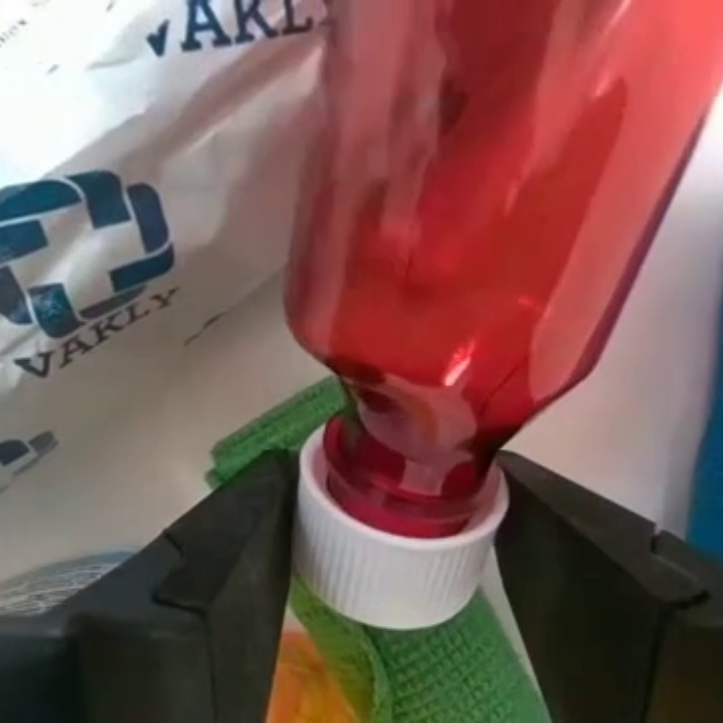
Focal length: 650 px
Which direction in the image, down or up, should the green tube be moved toward the red bottle?
Up
Against the green tube, is the red bottle farther from or nearer to the camera? Reply farther or closer.
Closer
